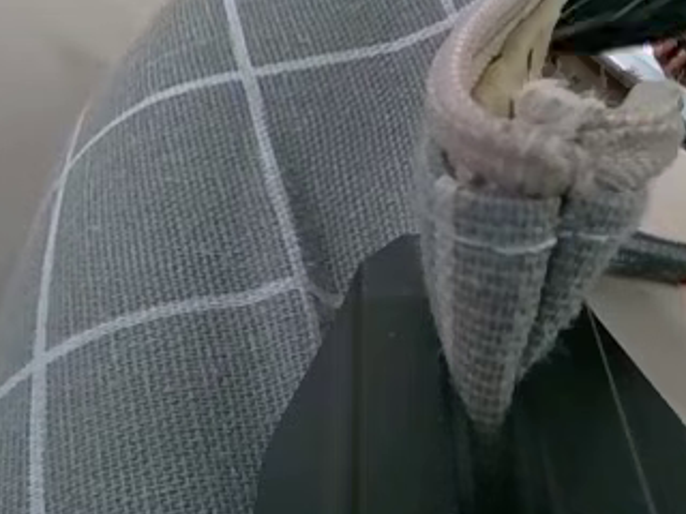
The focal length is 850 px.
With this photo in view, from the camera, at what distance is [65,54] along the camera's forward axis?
0.241 meters

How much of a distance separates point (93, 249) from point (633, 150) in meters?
0.074

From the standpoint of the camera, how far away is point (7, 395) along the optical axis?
10.4 centimetres

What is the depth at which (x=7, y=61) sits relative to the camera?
223 mm

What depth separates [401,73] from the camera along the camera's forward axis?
119 millimetres

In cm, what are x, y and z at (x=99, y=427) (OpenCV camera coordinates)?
(-2.6, 1.8, 9.2)

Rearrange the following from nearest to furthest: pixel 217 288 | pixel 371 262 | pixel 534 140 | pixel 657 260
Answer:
1. pixel 534 140
2. pixel 371 262
3. pixel 217 288
4. pixel 657 260

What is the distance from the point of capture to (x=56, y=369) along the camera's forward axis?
0.101 metres

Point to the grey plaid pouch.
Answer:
(243, 260)

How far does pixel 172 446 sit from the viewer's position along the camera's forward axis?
89 millimetres

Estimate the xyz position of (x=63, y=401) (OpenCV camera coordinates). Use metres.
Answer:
(-0.031, 0.016, 0.097)

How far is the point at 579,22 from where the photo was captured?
6.49 inches

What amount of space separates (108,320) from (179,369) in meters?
0.013

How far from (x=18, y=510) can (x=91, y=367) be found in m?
0.017

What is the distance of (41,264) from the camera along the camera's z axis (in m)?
0.119

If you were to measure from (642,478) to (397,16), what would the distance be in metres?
0.083

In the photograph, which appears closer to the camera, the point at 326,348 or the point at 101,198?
the point at 326,348

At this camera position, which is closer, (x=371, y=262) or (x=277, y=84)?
(x=371, y=262)
